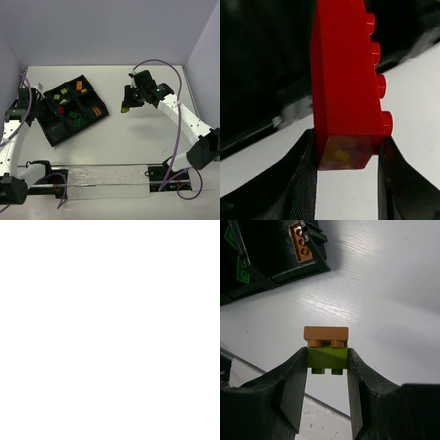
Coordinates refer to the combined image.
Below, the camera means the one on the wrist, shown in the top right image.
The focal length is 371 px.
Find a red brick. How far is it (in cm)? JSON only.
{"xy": [348, 89], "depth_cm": 12.6}
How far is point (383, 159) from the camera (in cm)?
11.2
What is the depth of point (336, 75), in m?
0.127
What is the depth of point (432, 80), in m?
0.395
